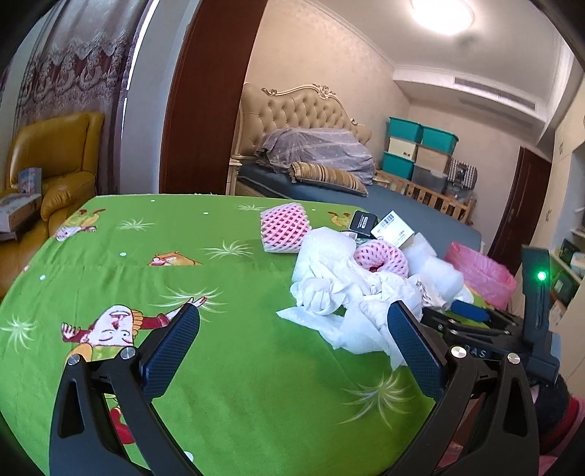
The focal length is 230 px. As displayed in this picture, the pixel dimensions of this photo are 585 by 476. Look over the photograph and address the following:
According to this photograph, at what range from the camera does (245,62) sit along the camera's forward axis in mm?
655

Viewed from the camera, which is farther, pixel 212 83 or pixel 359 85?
pixel 359 85

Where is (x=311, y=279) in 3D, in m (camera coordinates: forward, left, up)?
(0.230, -0.017, -0.039)

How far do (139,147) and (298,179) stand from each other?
3.706 ft

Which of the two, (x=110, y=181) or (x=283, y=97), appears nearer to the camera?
(x=110, y=181)

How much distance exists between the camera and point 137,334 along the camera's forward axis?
0.531 ft

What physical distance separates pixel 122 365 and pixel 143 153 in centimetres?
157.3

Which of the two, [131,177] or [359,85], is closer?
[131,177]

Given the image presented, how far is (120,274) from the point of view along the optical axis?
8.70 inches

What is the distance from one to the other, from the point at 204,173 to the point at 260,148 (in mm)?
1184

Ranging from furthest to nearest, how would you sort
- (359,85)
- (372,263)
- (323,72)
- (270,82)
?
(359,85) > (323,72) > (270,82) > (372,263)

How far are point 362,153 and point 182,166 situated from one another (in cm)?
195.5

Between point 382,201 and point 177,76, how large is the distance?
1.541m

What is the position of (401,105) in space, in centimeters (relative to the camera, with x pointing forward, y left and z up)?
(337.5, -202.8, 259.9)

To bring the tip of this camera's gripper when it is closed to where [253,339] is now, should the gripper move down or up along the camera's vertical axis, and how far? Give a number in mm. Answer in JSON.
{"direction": "down", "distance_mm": 58}

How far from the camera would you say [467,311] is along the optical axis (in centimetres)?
22.1

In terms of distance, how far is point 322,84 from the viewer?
222.3cm

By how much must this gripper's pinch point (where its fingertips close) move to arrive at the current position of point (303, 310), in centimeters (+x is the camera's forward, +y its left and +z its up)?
(9.2, -0.9, -3.5)

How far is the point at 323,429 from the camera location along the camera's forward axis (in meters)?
0.128

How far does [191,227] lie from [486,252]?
14.574 ft

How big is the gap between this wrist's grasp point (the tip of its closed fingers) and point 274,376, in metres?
0.090

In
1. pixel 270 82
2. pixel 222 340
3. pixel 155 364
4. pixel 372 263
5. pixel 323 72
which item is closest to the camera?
pixel 155 364

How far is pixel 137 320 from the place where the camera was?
17.6cm

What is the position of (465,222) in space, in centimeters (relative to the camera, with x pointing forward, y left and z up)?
(265.1, -255.5, 28.4)

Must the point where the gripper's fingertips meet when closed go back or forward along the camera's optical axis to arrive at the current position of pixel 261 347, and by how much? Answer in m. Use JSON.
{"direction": "forward", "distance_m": 0.062}

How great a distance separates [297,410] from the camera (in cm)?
14.1

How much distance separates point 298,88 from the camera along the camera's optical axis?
202.3 centimetres
